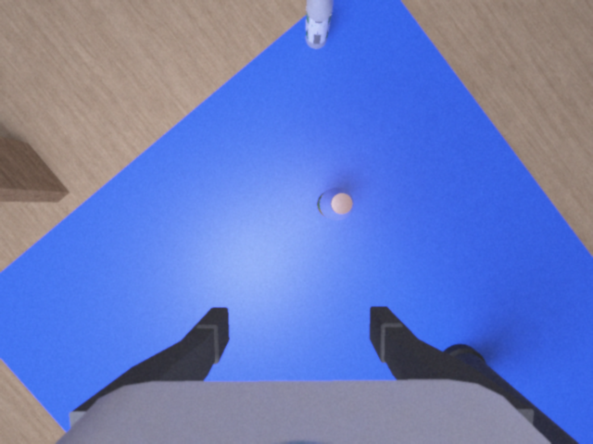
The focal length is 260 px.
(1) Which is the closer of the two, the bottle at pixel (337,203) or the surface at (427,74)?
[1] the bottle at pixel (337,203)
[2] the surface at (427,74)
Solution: 1
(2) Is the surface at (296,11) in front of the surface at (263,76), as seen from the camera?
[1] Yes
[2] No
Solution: 2
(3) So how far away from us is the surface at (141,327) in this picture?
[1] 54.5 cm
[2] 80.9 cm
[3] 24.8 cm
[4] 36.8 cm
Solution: 1
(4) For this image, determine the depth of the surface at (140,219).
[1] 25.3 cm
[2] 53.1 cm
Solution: 2
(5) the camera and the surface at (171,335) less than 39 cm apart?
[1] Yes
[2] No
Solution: 2
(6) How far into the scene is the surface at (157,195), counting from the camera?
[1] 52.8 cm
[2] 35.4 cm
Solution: 1
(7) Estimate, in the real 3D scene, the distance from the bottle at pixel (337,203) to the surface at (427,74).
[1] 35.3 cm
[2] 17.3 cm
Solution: 1
